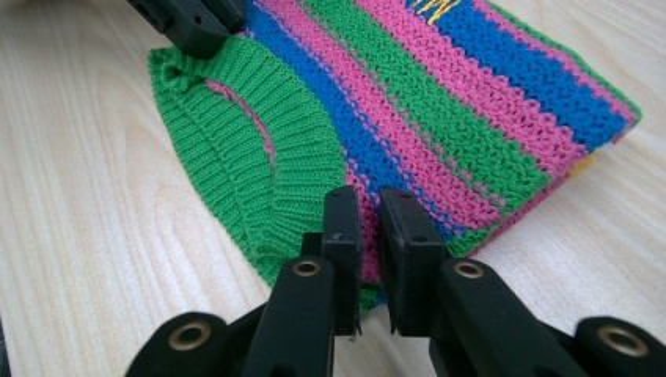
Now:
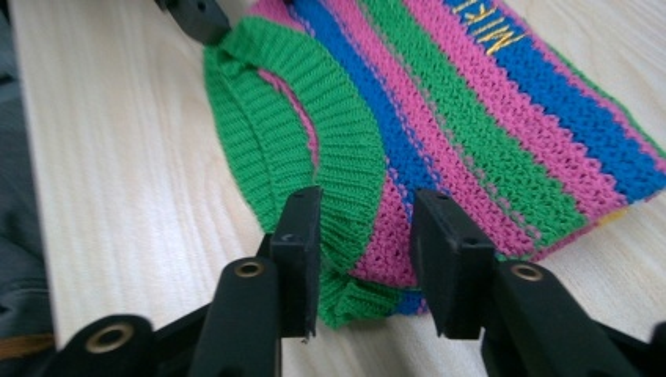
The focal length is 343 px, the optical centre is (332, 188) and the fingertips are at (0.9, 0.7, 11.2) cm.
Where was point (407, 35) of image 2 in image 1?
[347, 19]
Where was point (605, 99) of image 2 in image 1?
[553, 49]
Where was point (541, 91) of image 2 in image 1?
[487, 53]
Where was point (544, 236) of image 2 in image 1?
[508, 202]
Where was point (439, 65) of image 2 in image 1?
[383, 43]
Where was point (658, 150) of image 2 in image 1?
[613, 91]
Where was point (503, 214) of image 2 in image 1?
[465, 187]
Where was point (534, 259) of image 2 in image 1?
[504, 226]
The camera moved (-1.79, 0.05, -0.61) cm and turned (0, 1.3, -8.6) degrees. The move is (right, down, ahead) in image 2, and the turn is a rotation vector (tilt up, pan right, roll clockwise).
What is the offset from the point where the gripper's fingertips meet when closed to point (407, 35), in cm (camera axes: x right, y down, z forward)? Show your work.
Same point in image 1: (347, 19)
Lens distortion: small
With the camera's turn undone = (347, 19) rotated by (0, -1.3, 8.6) degrees = (364, 23)
Shift in x = 364 - 407 = -43 px
Pixels from centre = 364 - 332 = 32 px
Depth = (focal length * move right - pixels from centre * move ahead) / shift = (343 * (-1.79) - 32 * (-0.61)) / (-43) = (-613.97 - (-19.52)) / (-43) = -594.45 / (-43) = 13.8 cm
Right of the camera = (x - centre x) * depth / focal length = (407 - 332) * 13.8 / 343 = 3.0 cm
Down from the camera = (y - centre y) * depth / focal length = (35 - 188) * 13.8 / 343 = -6.2 cm
From the fingertips = (right, down, depth) - fingertips = (3.0, -6.2, 13.8) - (0.9, 0.7, 11.2) = (2.1, -6.9, 2.6) cm
Would closing now pinch that exact spot? no
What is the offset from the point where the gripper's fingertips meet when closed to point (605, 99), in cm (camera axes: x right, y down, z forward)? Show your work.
Same point in image 1: (553, 49)
Lens distortion: small
With the camera's turn undone = (553, 49) rotated by (0, -1.3, 8.6) degrees = (560, 85)
Shift in x = 560 - 605 = -45 px
Pixels from centre = 560 - 332 = 228 px
Depth = (focal length * move right - pixels from centre * move ahead) / shift = (343 * (-1.79) - 228 * (-0.61)) / (-45) = (-613.97 - (-139.08)) / (-45) = -474.89 / (-45) = 10.6 cm
Right of the camera = (x - centre x) * depth / focal length = (605 - 332) * 10.6 / 343 = 8.4 cm
Down from the camera = (y - centre y) * depth / focal length = (99 - 188) * 10.6 / 343 = -2.8 cm
From the fingertips = (right, down, depth) - fingertips = (8.4, -2.8, 10.6) - (0.9, 0.7, 11.2) = (7.5, -3.5, -0.6) cm
Would closing now pinch that exact spot? no
